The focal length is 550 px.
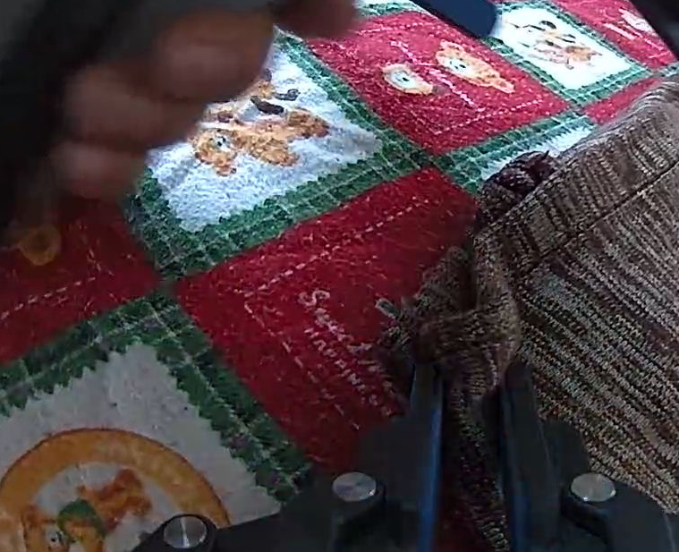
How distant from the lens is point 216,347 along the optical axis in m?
0.12

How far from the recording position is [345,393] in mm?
120

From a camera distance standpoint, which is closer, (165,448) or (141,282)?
(165,448)

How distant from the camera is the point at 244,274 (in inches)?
5.33

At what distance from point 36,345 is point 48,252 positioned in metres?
0.03

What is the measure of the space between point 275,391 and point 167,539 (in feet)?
0.17

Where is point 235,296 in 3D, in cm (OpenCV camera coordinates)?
(-2.5, 0.5, 13.1)

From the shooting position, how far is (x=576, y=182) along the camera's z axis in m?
0.15

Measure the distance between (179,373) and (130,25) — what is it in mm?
70

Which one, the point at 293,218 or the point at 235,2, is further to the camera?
the point at 293,218

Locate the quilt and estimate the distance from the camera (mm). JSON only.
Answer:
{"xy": [100, 384], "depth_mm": 109}

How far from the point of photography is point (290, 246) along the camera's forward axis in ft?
0.47

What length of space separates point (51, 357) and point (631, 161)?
0.574 feet

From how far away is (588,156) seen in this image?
0.15 m

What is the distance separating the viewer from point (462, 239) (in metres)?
0.16

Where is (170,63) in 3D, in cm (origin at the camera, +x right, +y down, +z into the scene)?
(-3.0, -3.5, 8.6)

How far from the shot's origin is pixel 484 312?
12.0 cm

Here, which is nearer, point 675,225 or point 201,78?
point 201,78
